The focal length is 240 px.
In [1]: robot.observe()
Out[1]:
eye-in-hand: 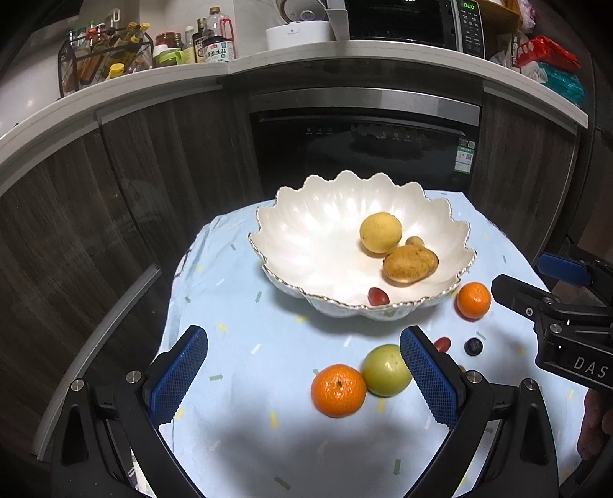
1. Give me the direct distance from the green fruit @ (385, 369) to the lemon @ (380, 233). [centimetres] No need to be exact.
17 cm
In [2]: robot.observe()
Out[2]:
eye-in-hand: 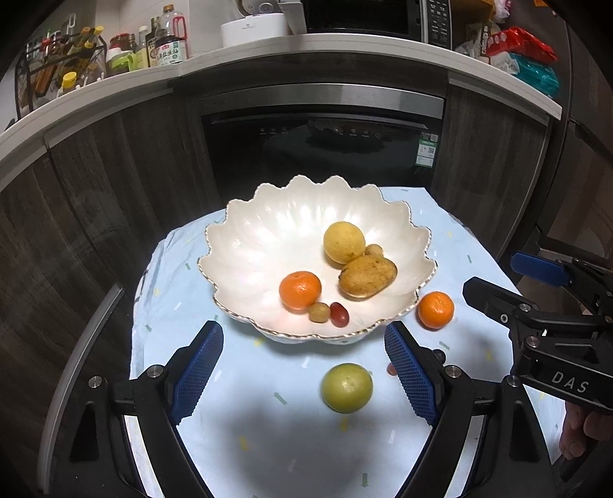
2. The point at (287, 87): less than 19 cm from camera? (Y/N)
N
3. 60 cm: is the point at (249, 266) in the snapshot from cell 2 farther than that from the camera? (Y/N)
N
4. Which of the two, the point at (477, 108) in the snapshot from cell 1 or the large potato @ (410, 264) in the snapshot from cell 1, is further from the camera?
The point at (477, 108) in the snapshot from cell 1
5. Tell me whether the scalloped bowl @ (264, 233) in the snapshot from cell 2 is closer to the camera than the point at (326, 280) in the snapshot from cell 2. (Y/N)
N
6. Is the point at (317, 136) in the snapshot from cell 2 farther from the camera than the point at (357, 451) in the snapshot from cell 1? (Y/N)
Y
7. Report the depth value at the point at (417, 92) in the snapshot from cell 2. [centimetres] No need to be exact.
36 cm
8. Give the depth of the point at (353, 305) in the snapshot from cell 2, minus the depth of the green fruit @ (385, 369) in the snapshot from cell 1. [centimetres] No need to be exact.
10 cm
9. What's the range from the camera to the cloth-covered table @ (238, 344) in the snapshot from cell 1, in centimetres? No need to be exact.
23 cm
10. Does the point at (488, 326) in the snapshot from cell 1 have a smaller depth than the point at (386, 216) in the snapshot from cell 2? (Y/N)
Y
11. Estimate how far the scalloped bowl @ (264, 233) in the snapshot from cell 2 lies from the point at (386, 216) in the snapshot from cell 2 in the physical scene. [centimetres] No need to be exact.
18 cm
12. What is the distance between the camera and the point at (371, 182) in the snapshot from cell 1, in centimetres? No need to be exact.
38 cm
